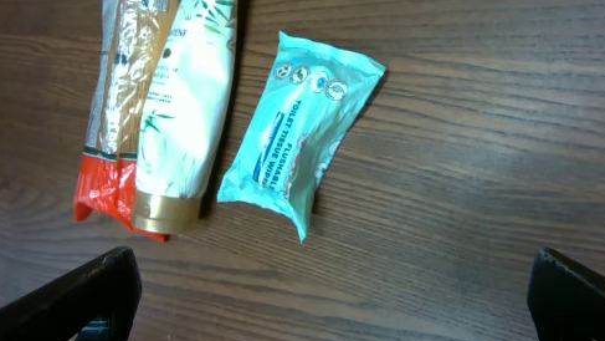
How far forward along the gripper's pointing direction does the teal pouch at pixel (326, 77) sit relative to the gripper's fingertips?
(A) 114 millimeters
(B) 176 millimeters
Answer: (B)
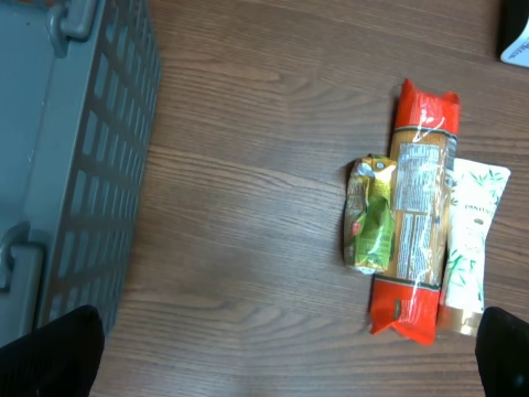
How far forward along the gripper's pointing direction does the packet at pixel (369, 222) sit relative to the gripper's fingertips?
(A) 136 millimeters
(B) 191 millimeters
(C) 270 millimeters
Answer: (C)
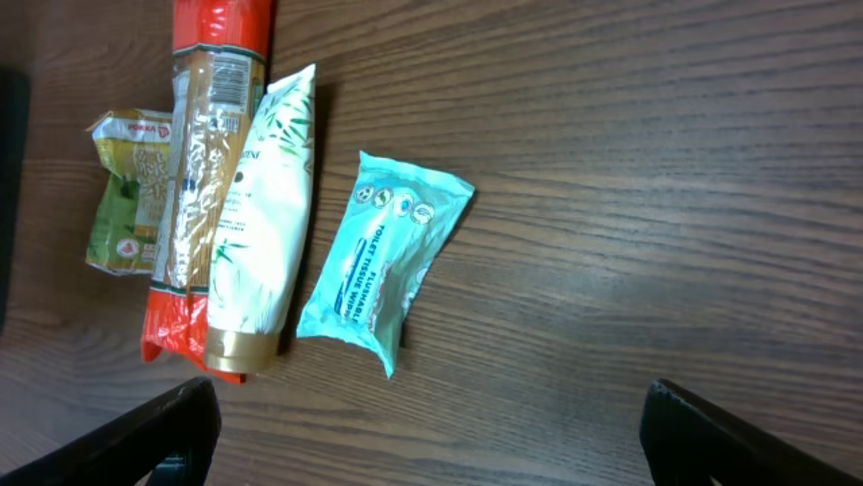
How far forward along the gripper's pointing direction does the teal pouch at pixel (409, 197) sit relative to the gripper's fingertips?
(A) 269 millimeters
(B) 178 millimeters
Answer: (B)
